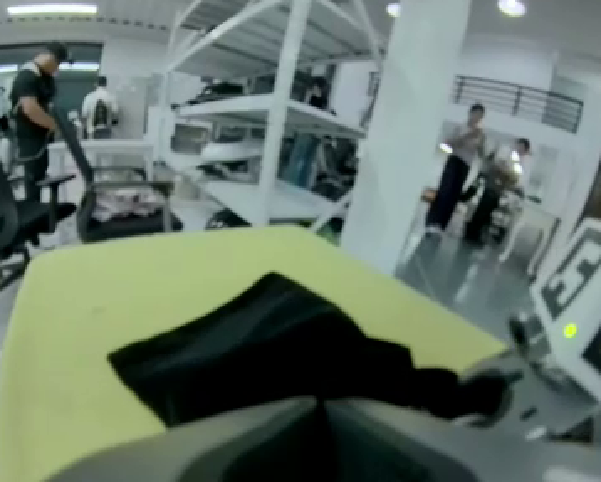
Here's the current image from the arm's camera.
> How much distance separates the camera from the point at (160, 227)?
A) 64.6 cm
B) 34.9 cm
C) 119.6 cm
C
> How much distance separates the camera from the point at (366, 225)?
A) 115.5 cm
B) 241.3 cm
A
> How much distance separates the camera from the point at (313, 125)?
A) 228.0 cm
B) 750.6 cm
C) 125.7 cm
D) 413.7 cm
C
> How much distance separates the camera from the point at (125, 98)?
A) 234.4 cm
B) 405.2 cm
B
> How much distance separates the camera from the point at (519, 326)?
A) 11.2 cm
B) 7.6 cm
A
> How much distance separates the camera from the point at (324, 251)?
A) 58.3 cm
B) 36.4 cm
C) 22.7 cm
A
